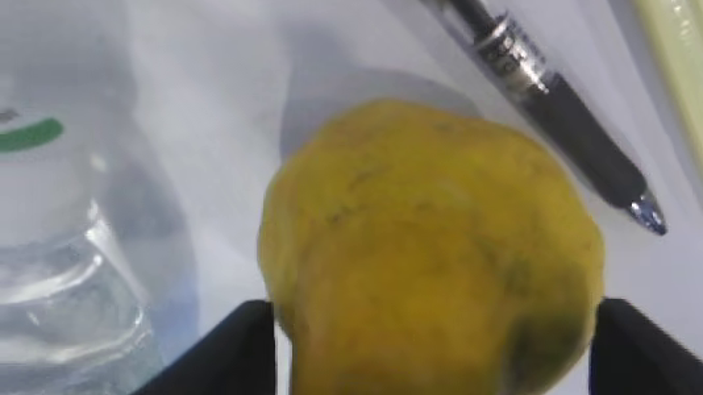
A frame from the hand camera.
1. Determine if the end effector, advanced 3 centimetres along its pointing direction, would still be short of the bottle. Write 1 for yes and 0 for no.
0
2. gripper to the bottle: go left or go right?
Left.
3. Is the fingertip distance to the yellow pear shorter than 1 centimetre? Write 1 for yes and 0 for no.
0
